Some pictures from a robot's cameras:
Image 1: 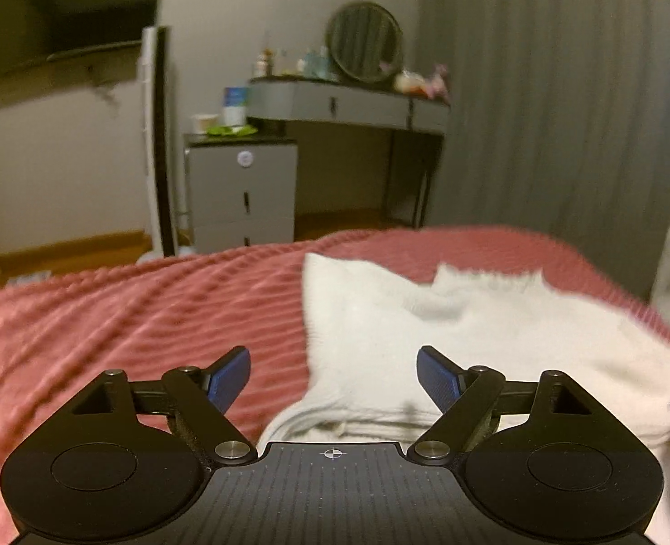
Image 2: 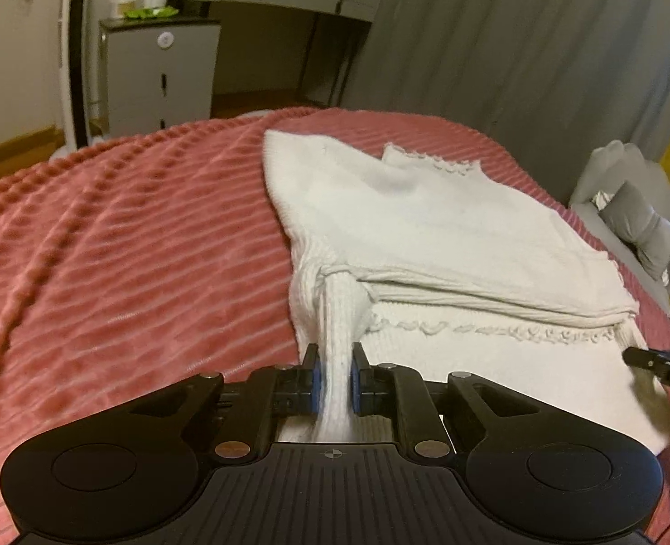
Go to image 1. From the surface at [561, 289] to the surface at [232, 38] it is 54.9 inches.
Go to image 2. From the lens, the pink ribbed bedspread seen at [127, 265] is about 7.0 inches away.
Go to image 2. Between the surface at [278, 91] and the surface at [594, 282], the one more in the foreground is the surface at [594, 282].
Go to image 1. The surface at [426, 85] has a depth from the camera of 54.9 inches.
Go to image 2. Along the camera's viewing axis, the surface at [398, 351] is 6.9 inches out.
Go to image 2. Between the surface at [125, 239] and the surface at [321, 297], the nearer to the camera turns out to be the surface at [321, 297].
